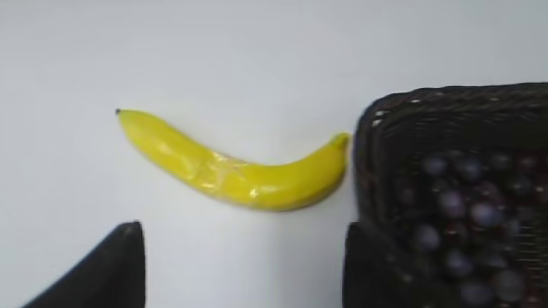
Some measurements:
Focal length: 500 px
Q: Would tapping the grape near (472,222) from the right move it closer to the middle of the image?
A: Yes.
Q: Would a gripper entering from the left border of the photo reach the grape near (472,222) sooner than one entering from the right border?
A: No.
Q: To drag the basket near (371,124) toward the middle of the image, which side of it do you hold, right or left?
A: Left.
